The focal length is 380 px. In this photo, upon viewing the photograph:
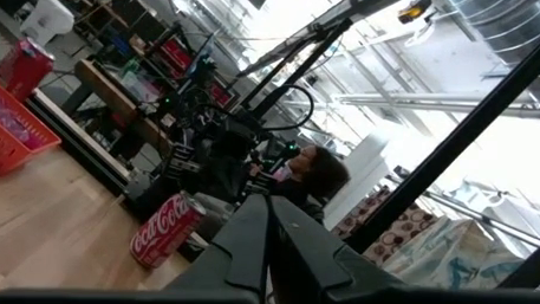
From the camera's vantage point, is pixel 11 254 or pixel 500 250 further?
pixel 500 250

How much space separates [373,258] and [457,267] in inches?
32.80

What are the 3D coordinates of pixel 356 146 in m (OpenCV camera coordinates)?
(1.105, -0.077, 5.087)

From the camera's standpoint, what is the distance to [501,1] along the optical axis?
7.600 ft

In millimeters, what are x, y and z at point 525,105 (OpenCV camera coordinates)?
(2007, -365, 3190)

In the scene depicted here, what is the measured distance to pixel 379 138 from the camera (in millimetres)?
5027

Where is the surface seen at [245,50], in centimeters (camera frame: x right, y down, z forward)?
(-33.6, -134.4, 504.8)

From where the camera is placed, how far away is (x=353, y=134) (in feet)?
17.332

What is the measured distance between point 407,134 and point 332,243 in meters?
5.198

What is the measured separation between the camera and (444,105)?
13.501ft

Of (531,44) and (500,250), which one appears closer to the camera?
(531,44)

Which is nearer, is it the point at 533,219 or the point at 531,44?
the point at 531,44

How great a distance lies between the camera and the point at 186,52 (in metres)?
3.530

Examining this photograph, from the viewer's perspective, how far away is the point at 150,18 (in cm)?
493.8

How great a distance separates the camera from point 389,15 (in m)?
3.866

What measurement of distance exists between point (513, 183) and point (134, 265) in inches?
174.84

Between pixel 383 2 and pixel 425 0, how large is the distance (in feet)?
3.054

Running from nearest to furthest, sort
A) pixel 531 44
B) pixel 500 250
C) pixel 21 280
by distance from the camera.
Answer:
pixel 21 280, pixel 531 44, pixel 500 250

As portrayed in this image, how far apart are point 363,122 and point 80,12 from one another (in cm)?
404.4

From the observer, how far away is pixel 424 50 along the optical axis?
13.506ft

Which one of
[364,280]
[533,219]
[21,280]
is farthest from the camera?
[533,219]

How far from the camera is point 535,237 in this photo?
3.777 m

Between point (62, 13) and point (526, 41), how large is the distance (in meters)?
4.933
